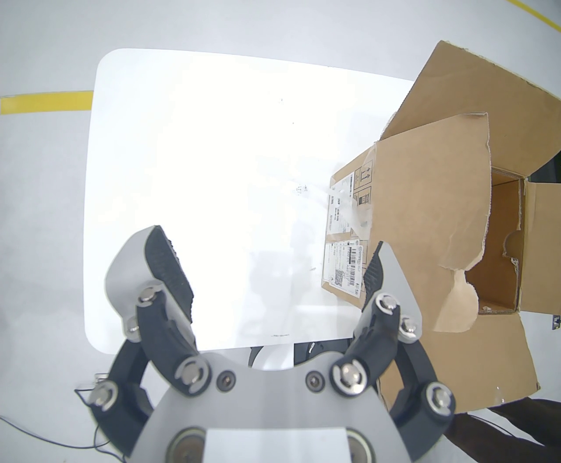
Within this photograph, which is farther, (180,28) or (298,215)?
(180,28)

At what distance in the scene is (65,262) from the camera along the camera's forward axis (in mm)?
880

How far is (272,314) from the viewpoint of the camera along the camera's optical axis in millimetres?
414

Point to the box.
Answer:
[416, 246]

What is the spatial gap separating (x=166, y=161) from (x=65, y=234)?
88.7cm

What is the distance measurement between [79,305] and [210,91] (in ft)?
3.486

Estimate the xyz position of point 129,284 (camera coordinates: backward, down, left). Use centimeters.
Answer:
(-8.4, 2.1, 5.9)

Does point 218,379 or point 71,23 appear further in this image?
point 71,23

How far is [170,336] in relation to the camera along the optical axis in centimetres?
7.1

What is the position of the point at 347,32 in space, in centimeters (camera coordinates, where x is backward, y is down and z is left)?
(-116.5, -119.6, -44.7)

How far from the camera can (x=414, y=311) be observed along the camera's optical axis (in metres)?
0.084

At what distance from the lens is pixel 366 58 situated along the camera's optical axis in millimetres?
1180

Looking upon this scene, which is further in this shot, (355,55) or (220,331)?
(355,55)

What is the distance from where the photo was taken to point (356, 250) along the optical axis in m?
0.315

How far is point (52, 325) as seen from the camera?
852mm

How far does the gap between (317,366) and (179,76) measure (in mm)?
528

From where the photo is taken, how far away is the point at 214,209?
0.403 meters

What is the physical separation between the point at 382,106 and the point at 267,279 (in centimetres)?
47.2
